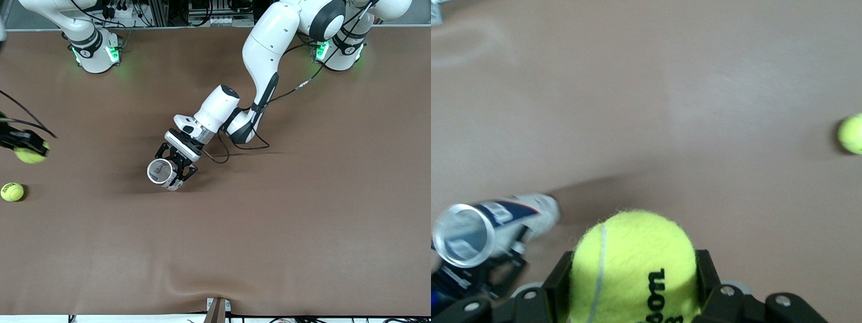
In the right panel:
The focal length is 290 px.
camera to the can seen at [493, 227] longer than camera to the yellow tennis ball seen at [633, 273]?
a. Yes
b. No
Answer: a.
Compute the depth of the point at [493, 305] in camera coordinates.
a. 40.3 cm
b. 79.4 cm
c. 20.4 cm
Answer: a.
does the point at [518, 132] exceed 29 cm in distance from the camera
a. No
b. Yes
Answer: b.
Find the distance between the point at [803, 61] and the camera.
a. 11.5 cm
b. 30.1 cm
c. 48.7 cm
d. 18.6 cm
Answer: c.
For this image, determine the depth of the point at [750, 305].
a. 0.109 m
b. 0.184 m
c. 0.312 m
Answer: a.
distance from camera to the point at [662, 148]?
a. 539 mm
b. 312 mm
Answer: a.
